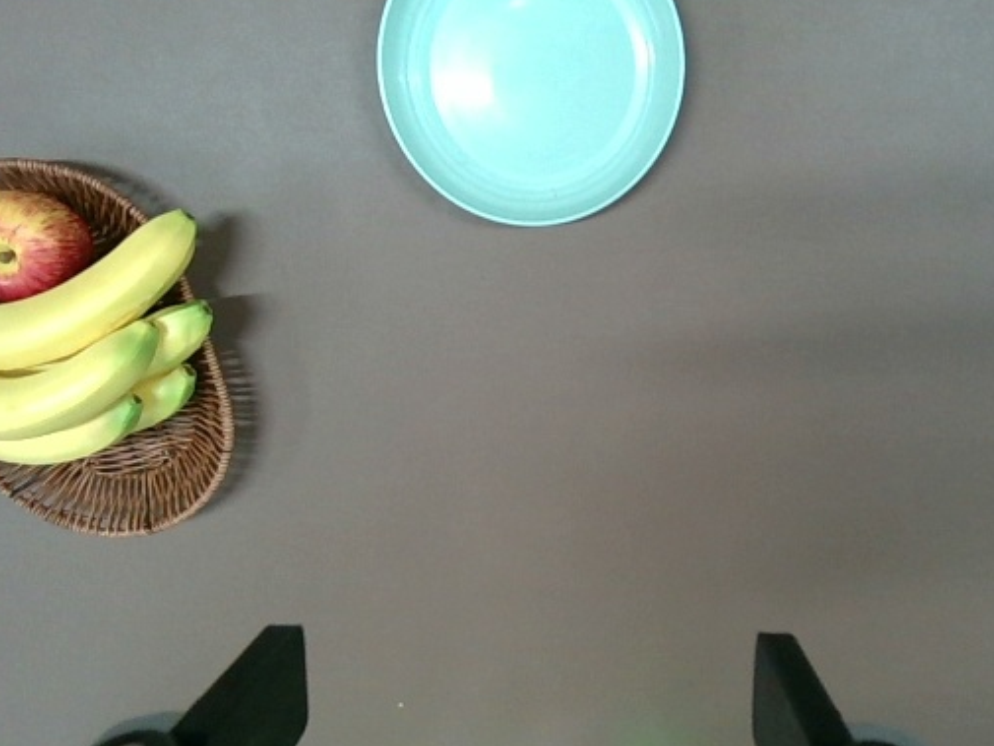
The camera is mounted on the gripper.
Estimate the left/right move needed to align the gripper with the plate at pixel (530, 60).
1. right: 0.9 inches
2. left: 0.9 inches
2
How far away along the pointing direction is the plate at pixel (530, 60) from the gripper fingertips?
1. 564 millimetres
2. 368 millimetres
2
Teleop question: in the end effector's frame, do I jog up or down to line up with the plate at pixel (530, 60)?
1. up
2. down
1
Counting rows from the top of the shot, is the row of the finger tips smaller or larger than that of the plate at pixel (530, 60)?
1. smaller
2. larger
2
